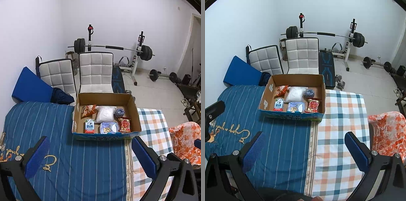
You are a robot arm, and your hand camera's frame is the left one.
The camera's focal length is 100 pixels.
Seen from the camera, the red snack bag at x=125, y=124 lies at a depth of 54.5 cm.
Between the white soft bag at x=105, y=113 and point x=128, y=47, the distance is 194.4 cm.
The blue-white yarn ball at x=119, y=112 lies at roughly 57.4 cm from the camera.
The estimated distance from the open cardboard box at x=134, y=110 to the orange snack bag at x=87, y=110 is 27.0 cm.
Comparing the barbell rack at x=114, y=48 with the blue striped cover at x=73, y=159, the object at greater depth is the barbell rack.
